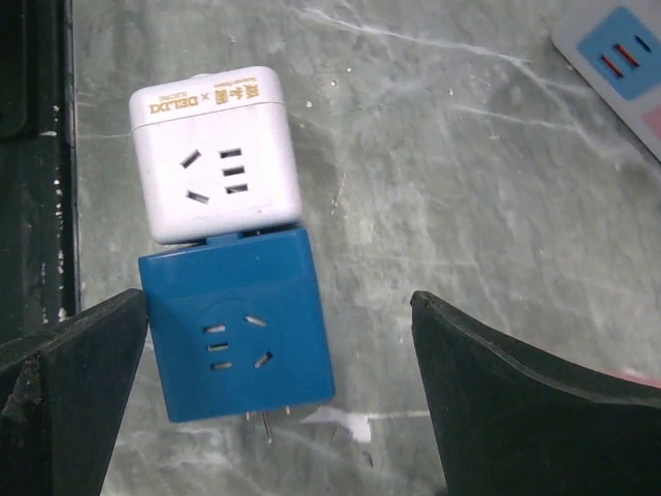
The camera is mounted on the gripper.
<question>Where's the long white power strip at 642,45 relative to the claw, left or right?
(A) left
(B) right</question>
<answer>(B)</answer>
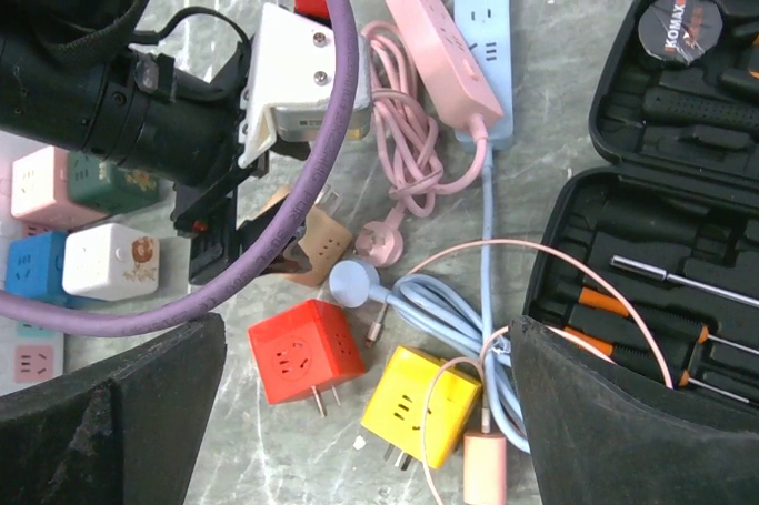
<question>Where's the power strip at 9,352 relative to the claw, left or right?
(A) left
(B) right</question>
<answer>(A)</answer>
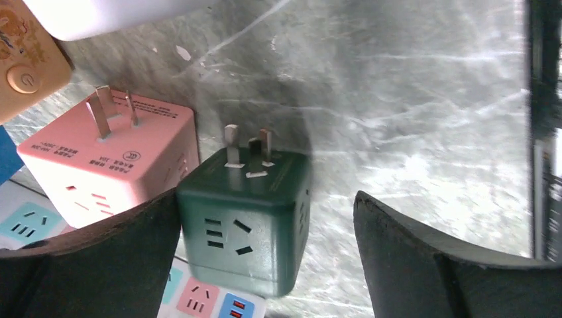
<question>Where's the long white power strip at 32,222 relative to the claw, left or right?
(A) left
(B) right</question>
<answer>(A)</answer>
